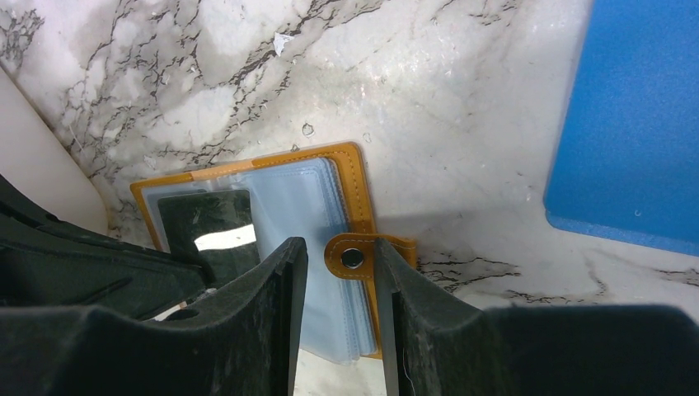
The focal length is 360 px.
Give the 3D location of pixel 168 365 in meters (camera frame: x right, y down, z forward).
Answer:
(-0.024, 0.021, 0.046)

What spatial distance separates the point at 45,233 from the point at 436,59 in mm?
188

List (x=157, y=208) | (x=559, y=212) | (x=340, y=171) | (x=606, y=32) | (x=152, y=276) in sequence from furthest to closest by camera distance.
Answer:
1. (x=157, y=208)
2. (x=152, y=276)
3. (x=340, y=171)
4. (x=559, y=212)
5. (x=606, y=32)

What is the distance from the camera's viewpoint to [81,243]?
17.2 cm

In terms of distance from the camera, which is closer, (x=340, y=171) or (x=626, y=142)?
(x=626, y=142)

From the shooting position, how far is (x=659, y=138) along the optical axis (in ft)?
0.322

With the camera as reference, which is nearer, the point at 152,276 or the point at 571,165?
the point at 571,165

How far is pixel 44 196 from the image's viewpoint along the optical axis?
22.7 centimetres

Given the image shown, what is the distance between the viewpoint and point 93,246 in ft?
0.572

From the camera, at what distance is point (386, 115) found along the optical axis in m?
0.137

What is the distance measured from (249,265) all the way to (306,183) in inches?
2.43

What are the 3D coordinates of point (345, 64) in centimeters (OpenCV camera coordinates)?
(-0.2, -5.2, 13.8)

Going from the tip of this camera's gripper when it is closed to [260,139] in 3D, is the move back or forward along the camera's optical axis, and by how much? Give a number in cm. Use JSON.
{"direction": "forward", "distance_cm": 2.0}

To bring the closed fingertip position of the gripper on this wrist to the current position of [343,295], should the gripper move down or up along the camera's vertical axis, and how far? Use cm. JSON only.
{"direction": "down", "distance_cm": 2.5}

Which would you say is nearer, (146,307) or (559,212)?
(559,212)

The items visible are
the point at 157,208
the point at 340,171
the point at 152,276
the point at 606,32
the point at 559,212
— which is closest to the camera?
the point at 606,32

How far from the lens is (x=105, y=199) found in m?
0.256

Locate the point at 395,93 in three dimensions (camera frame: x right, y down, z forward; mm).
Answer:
(16, -39, 133)

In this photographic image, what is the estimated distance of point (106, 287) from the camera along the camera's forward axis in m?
0.175

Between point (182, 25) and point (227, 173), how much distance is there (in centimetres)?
7.5

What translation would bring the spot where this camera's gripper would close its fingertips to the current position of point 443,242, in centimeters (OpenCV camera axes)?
(4.1, -0.2, -0.8)

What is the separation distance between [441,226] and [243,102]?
0.350 feet

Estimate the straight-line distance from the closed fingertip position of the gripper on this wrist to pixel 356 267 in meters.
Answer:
0.013

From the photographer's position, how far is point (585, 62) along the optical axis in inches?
3.97

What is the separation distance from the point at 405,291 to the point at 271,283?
3.6 centimetres

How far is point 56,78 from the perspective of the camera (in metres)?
0.239

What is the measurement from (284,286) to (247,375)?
36 mm
